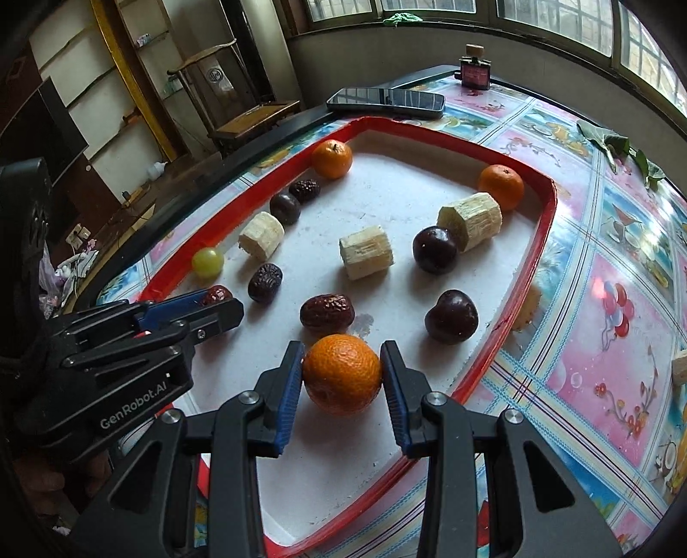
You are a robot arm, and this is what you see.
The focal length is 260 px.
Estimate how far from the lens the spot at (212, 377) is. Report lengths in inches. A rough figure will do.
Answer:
I'd say 6 in.
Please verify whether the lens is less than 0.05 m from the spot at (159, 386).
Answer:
No
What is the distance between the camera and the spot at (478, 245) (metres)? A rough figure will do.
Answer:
Roughly 0.16 m from the viewpoint.
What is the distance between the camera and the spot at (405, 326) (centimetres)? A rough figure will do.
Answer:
14 cm, roughly.
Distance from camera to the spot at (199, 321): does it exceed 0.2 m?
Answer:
No
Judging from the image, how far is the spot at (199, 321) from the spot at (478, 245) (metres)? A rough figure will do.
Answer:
They're about 0.18 m apart.
